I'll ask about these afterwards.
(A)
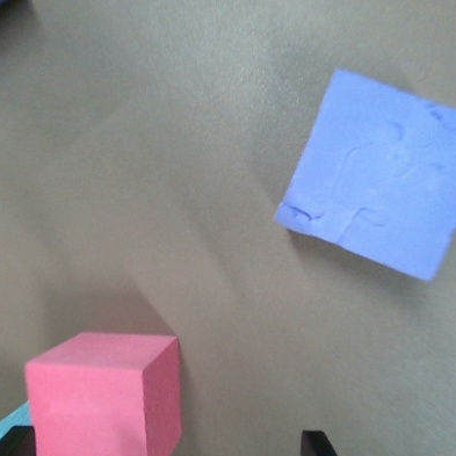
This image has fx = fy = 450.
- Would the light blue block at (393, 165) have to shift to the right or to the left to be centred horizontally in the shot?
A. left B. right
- A.
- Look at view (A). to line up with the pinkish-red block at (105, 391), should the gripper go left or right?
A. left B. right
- A.
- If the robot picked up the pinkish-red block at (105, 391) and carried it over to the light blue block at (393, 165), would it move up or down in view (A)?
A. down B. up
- B.
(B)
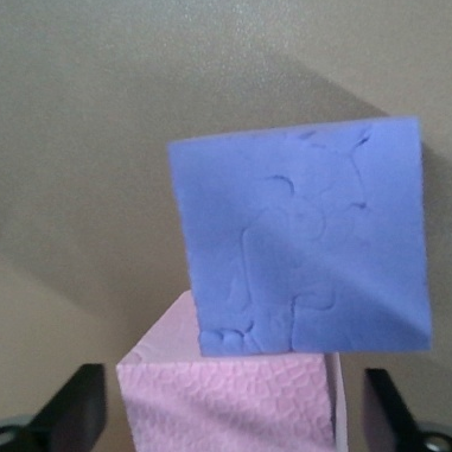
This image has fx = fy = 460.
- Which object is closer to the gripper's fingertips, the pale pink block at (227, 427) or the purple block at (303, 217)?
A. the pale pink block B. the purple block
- A.
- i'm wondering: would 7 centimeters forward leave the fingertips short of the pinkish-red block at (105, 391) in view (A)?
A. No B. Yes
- A.
